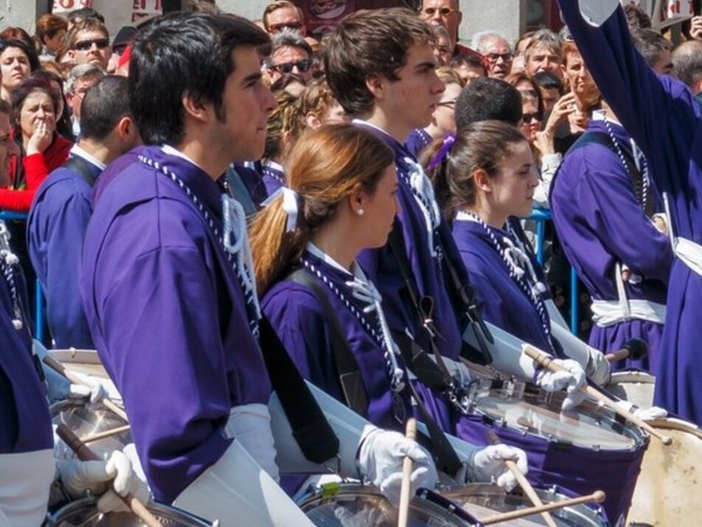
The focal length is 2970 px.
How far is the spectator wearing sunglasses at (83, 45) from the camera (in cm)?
1750.1
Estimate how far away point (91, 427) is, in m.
7.125
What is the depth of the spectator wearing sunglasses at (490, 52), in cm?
1862.3
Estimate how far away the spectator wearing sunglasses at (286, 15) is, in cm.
1806.8
